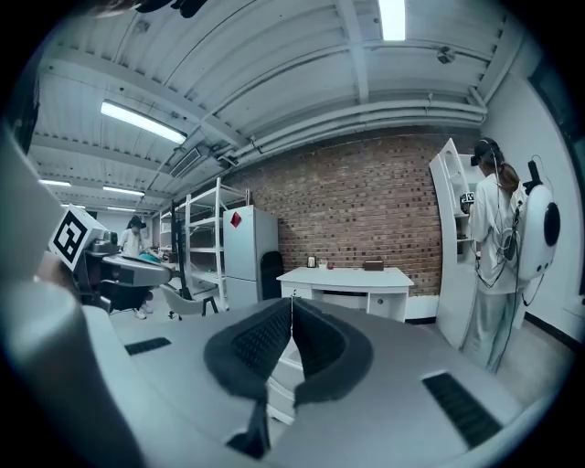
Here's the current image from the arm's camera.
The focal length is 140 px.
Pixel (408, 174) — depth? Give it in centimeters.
Around 123.9 cm.
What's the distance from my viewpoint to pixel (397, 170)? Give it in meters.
Roughly 1.296 m.
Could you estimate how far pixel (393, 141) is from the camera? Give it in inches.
50.8 in, roughly.
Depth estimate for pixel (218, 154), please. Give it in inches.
Depth: 78.4 in.
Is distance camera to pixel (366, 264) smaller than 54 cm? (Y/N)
N.
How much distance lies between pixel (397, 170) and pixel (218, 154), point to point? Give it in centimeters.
Around 265.2 cm.
